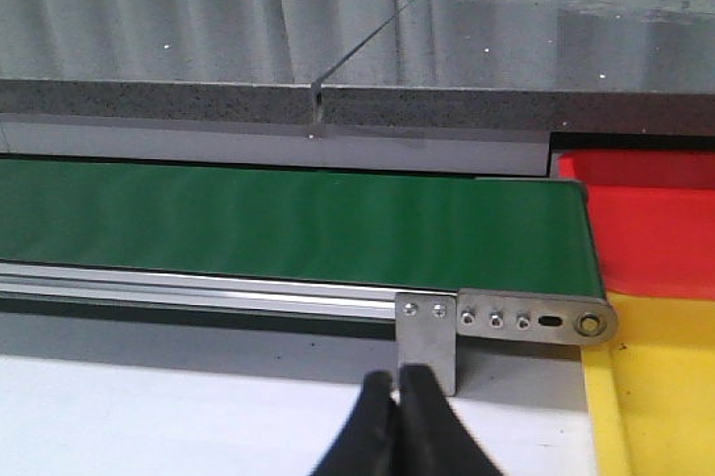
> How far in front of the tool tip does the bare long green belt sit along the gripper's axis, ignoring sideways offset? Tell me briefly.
Roughly 0.246 m.
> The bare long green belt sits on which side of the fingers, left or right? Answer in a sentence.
The answer is right.
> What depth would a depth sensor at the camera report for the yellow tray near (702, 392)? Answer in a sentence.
That's 0.365 m.
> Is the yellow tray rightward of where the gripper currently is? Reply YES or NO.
YES
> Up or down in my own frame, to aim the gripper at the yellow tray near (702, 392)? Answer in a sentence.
It's down.
